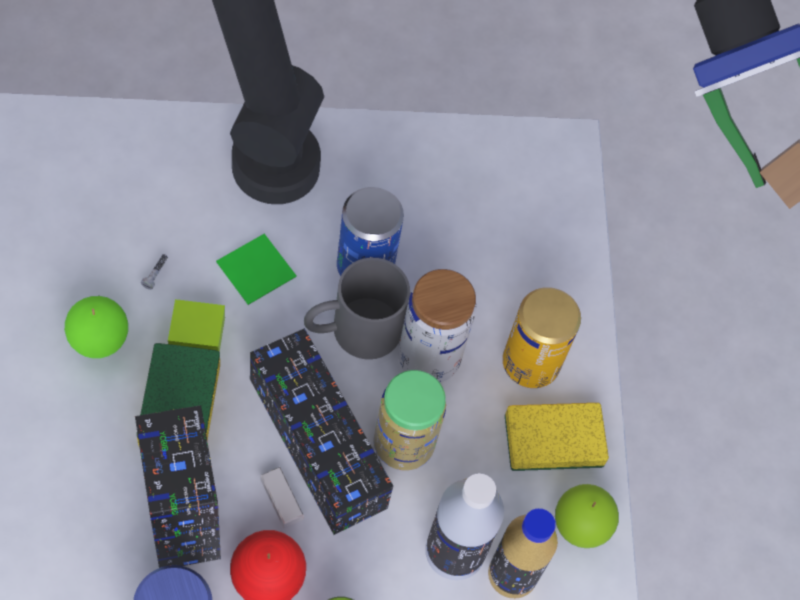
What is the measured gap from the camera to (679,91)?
2.650m

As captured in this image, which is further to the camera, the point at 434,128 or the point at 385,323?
the point at 434,128

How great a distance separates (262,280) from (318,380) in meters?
0.177

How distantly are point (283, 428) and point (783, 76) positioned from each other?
1.478m

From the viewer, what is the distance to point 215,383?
5.237 feet

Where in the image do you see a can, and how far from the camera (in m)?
(369, 227), 1.589 m

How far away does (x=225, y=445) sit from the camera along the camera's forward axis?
159.2 cm

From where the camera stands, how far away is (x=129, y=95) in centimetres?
254.1

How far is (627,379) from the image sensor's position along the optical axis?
2382 mm

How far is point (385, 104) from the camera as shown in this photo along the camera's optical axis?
101.59 inches

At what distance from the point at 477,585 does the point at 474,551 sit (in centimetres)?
9.7

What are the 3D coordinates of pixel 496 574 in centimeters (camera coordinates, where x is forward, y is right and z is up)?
(151.6, 9.7, -27.7)

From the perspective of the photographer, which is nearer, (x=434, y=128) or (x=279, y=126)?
(x=279, y=126)

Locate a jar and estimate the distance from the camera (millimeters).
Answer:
(437, 323), 1518 millimeters

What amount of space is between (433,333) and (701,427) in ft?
3.107

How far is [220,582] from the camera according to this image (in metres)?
1.524

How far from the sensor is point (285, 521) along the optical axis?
1542 mm

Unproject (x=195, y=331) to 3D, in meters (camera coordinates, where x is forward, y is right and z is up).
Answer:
(1.616, -0.220, -0.034)
